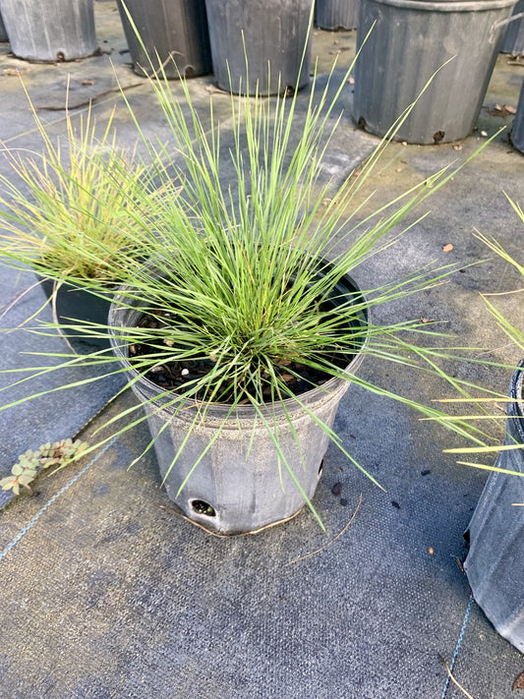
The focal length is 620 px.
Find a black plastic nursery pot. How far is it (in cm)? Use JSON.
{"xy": [237, 445], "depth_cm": 57.0}
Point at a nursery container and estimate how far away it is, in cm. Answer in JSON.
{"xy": [501, 532], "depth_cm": 56.0}
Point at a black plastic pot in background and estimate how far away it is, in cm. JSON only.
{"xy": [78, 313], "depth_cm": 81.0}
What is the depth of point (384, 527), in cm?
69.5
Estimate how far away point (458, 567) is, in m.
0.658
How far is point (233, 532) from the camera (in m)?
0.685
